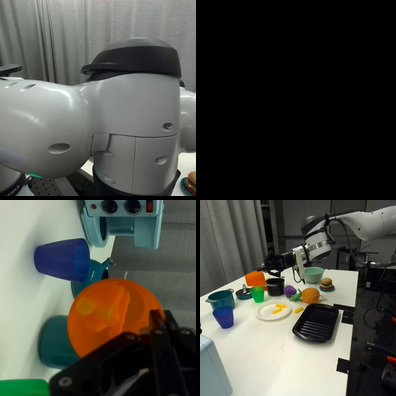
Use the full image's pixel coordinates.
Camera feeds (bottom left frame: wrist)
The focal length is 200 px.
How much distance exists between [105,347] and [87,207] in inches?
18.31

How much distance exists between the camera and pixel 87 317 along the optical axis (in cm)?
17.8

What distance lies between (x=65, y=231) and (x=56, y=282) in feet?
0.40

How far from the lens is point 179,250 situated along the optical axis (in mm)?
1146

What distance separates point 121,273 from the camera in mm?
1120

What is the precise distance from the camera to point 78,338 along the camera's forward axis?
0.17 metres

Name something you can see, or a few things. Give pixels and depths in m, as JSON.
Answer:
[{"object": "orange cup", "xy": [134, 301], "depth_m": 0.178}]

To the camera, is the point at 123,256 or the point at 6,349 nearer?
the point at 6,349

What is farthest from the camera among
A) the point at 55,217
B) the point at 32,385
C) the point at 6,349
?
the point at 55,217

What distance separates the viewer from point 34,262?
363 mm

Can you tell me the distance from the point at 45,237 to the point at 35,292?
104 millimetres

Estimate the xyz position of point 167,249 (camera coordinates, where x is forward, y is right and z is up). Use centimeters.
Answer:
(116.6, 42.1, 29.1)

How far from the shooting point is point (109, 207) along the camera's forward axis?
0.48 metres

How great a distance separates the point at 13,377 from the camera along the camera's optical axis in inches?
13.31

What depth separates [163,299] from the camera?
1026 millimetres

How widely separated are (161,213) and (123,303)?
40.5cm

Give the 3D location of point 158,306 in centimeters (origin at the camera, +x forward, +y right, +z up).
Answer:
(17.0, 5.3, -0.8)

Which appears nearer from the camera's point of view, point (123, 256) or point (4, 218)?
point (4, 218)
